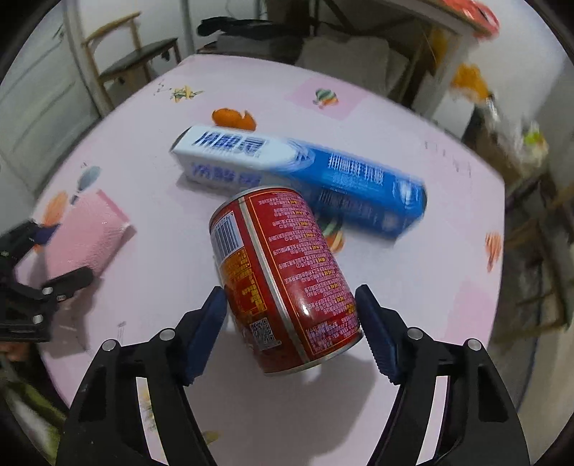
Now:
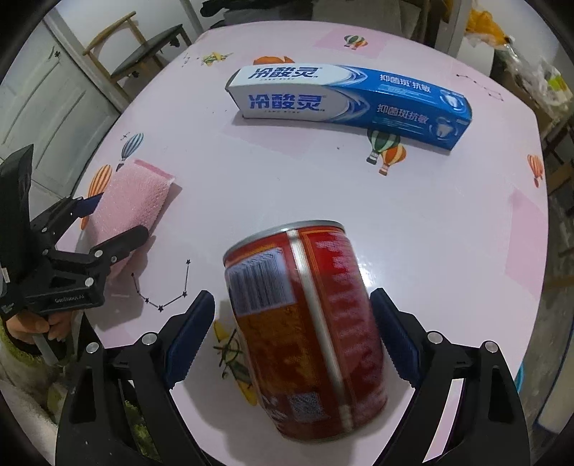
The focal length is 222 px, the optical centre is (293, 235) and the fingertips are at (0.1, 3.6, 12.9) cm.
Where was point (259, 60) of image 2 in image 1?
[218, 113]
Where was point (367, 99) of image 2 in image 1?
[309, 185]
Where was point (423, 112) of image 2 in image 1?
[369, 205]
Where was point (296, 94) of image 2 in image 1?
[237, 171]
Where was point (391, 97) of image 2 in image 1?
[336, 189]
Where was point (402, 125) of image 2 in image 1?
[345, 214]
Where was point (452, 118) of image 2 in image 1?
[401, 213]
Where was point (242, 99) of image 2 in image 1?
[186, 164]
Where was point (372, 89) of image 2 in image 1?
[316, 178]
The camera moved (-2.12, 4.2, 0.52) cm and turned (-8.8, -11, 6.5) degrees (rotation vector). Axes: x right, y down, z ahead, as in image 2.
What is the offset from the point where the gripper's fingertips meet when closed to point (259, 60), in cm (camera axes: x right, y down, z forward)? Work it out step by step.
Match in image 1: (218, 113)
Lens distortion: too large to triangulate
Depth by eye ≈ 19.1 cm
Right of the camera ≈ -3.8 cm
Down from the camera ≈ -19.9 cm
Offset = (right, down, depth) - fingertips = (-3.8, -19.9, 19.1) - (0.1, 3.6, 12.9) = (-3.9, -23.5, 6.2) cm
Would closing now pinch that exact spot? no
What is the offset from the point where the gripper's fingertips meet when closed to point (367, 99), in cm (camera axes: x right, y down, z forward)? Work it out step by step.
Match in image 1: (309, 185)
Lens distortion: too large to triangulate
Depth by eye ≈ 13.3 cm
Right of the camera ≈ 5.4 cm
Down from the camera ≈ -10.0 cm
Offset = (right, down, depth) - fingertips = (5.4, -10.0, 13.3) - (0.1, 3.6, 12.9) = (5.3, -13.6, 0.4) cm
Would closing now pinch that exact spot? no
